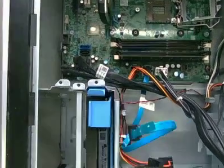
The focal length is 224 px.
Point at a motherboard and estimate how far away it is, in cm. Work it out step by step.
Position in the image: (149, 15)
Endpoints: (64, 14), (217, 18)
Apparent size = sqrt((217 - 64)^2 + (18 - 14)^2) = 153 px
Real size ≈ 24.5 cm
Depth = focal length * real size / apparent size = 224 * 24.5 / 153 = 35.9 cm
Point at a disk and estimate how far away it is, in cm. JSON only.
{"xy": [103, 145], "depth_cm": 22.6}
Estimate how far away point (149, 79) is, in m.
0.331
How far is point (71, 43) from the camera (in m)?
0.362
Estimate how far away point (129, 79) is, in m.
0.343
